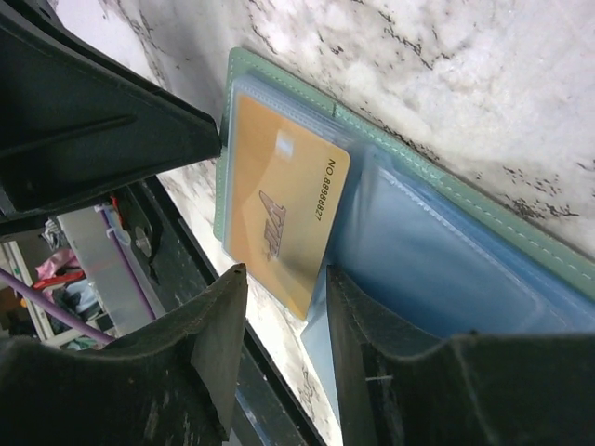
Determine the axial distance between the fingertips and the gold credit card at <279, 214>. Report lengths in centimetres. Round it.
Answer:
2
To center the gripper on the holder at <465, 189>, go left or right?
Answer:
right
